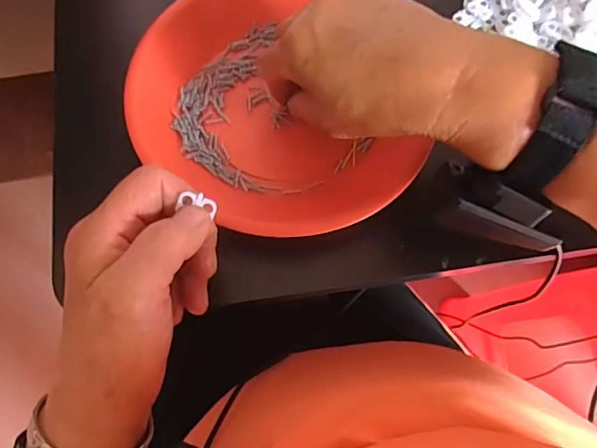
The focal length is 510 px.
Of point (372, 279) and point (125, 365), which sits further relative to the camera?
point (372, 279)

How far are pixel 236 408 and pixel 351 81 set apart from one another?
230 mm

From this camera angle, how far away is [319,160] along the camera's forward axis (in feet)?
1.097

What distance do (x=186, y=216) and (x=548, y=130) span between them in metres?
0.167

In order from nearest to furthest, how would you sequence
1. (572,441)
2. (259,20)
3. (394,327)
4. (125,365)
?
(125,365)
(572,441)
(259,20)
(394,327)

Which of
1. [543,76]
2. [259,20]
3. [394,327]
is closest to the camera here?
[543,76]

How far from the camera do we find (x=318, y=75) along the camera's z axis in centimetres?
25.8

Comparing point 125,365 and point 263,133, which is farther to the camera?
point 263,133

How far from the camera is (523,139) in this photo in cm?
23.6

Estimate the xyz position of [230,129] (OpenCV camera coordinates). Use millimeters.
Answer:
(-46, -63, 336)

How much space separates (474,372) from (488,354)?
0.589 metres

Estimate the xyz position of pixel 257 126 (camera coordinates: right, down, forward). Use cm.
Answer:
(-2.8, -6.6, 33.9)

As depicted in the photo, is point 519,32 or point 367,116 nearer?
point 367,116

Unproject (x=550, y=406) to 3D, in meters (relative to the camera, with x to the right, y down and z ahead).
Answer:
(0.165, 0.120, 0.344)

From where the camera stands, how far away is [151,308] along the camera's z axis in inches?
7.96

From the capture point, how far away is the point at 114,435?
0.215 m

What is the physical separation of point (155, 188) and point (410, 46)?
0.138m

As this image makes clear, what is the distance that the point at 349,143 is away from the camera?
13.28 inches

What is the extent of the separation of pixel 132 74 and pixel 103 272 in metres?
0.166

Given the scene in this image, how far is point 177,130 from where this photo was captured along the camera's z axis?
12.87 inches

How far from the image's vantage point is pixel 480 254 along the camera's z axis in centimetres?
31.5

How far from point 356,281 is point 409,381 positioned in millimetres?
73

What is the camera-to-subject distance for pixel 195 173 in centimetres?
31.7
